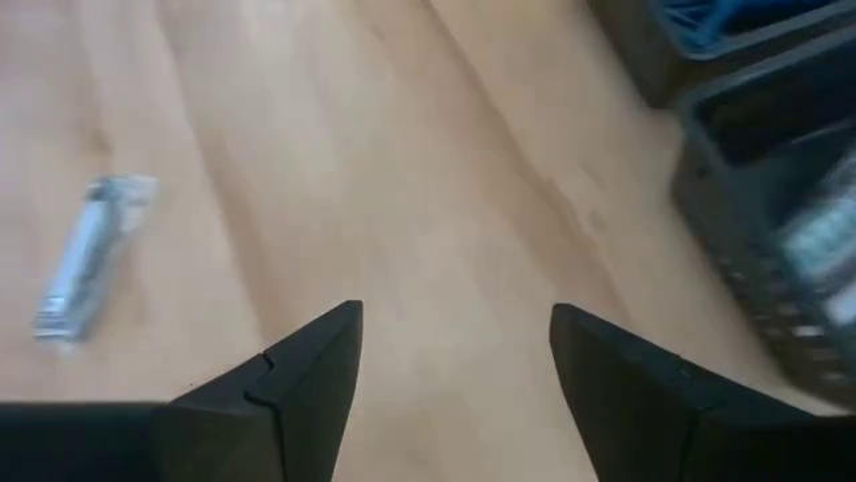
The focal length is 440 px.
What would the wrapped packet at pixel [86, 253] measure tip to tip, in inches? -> 3.3 inches
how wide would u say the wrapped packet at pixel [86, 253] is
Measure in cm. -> 2.3 centimeters
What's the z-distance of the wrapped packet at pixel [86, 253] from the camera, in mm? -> 201 millimeters
